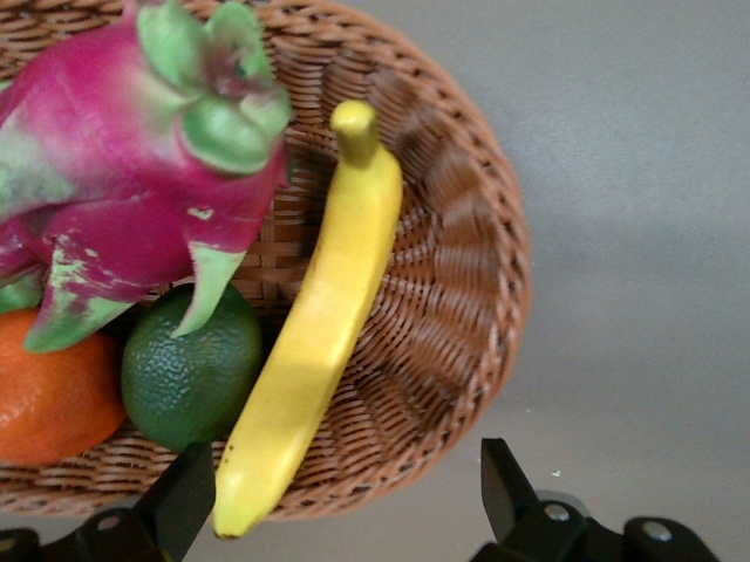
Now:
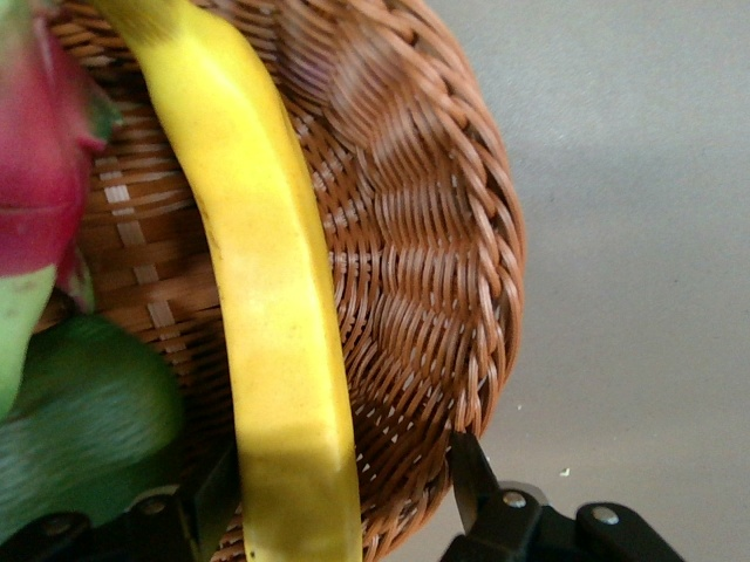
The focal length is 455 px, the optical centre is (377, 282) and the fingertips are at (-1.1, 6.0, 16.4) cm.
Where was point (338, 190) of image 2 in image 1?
[412, 235]
